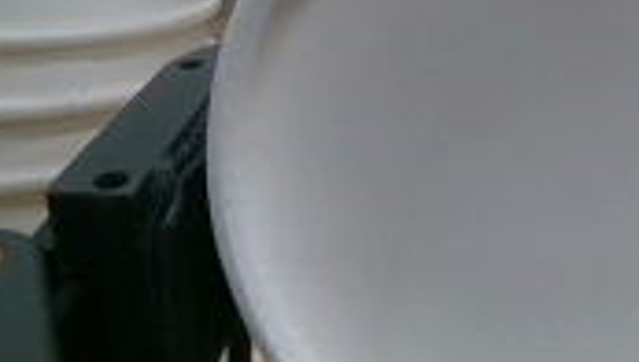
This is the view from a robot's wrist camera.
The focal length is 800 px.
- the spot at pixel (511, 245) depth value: 80 mm
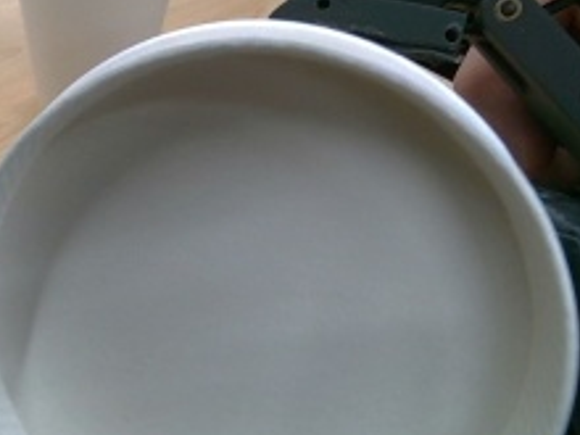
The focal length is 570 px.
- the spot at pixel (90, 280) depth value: 73 mm
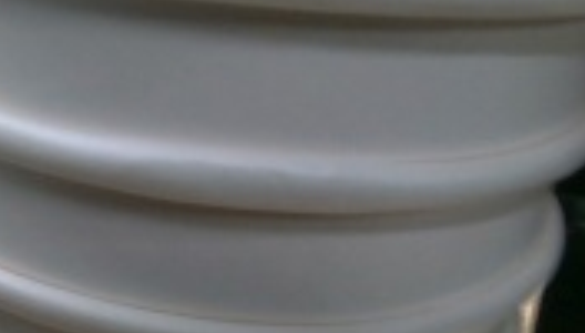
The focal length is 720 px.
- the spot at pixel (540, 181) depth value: 63 mm
